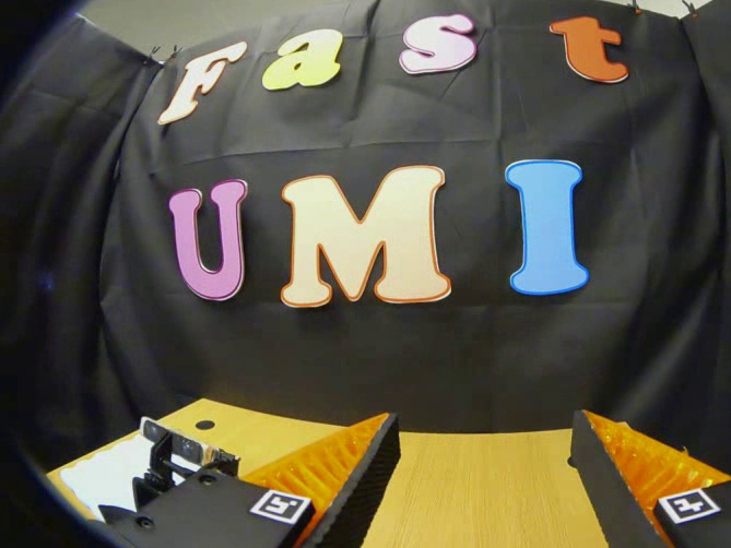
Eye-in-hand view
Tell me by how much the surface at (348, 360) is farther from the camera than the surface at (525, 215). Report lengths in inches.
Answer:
5.5 inches
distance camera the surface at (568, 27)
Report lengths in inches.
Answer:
24.5 inches
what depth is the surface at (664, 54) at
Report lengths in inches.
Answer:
20.5 inches
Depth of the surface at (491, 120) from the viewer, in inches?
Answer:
27.7 inches
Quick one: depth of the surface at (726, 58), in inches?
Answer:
14.1 inches
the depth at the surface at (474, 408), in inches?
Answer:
28.9 inches
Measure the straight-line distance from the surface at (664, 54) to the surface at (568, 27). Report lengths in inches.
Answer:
12.0 inches
